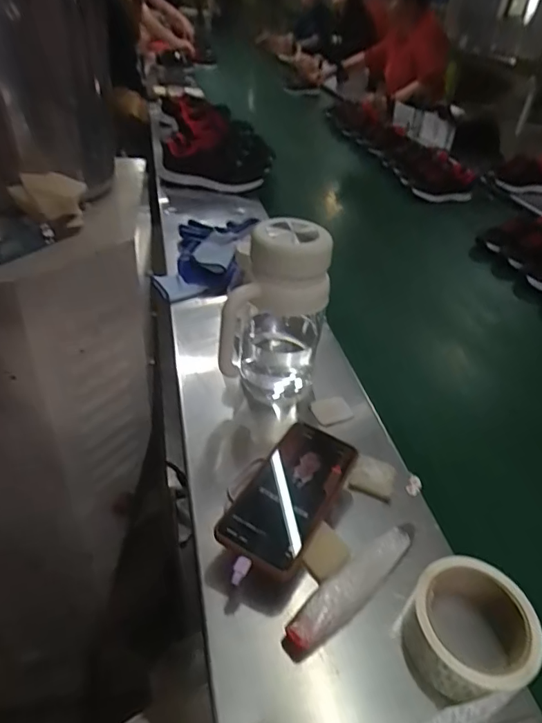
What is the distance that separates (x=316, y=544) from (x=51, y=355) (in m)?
0.340

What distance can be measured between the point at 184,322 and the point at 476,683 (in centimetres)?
63.2

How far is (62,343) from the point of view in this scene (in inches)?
20.41

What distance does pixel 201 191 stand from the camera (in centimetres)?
119.2

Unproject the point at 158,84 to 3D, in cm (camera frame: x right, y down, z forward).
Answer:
(-50.5, -124.7, 216.4)

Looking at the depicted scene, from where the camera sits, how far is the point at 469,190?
1337 mm

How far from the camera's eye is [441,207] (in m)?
1.345

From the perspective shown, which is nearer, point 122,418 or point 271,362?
point 271,362

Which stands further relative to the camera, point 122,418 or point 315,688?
point 122,418

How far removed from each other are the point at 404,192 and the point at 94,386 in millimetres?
1075

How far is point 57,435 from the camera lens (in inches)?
23.13

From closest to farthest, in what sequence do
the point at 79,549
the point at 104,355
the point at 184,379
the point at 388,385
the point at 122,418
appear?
the point at 104,355 → the point at 122,418 → the point at 79,549 → the point at 184,379 → the point at 388,385

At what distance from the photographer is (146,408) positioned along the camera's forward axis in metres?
0.670

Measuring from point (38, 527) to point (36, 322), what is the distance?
354 mm

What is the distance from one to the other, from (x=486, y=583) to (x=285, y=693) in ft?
0.611

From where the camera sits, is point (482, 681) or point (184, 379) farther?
point (184, 379)

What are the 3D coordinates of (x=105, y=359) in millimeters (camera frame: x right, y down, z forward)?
(-197, -3, 572)

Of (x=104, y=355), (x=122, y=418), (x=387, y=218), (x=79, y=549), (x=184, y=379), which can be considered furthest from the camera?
(x=387, y=218)

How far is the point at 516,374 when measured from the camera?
89.2cm

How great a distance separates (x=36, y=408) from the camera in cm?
54.6

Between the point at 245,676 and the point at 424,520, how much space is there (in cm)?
22.9

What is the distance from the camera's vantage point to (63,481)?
64.4 centimetres

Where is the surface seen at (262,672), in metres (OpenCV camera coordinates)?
(-0.006, 0.237, 0.364)
